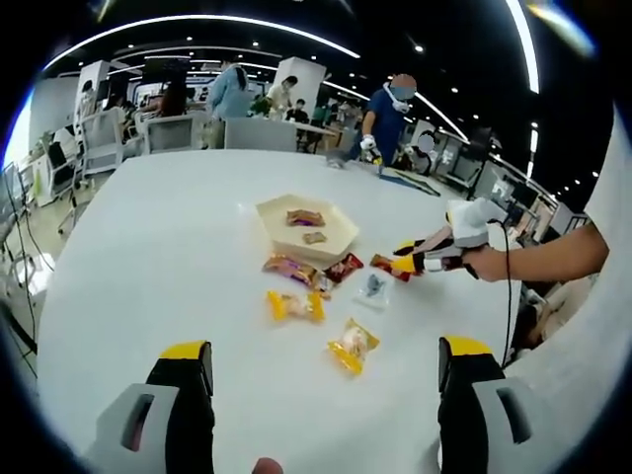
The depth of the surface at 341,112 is 474.9 centimetres.
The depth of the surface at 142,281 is 21.7 centimetres.
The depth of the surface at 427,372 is 22.5 centimetres.
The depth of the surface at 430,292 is 37.3 centimetres.
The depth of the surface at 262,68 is 459.3 centimetres.
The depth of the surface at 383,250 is 45.6 centimetres.
